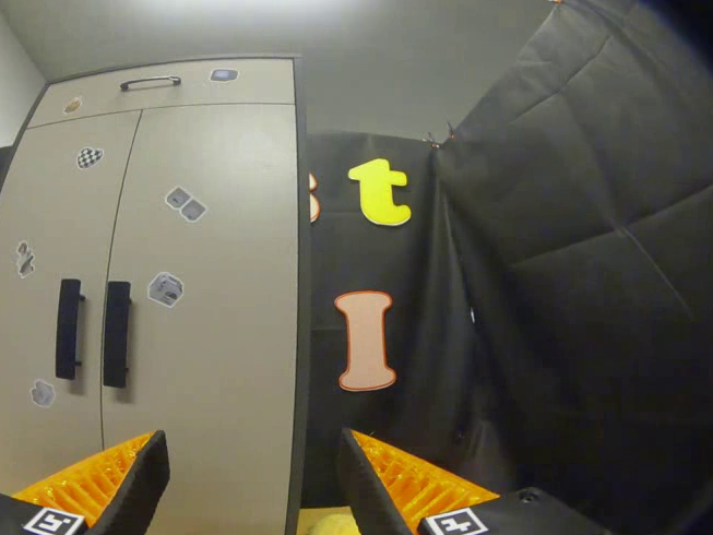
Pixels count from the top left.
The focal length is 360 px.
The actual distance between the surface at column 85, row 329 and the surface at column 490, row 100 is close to 41.1 inches.
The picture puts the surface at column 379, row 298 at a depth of 40.6 inches.
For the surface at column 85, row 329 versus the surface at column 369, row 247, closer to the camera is the surface at column 85, row 329.
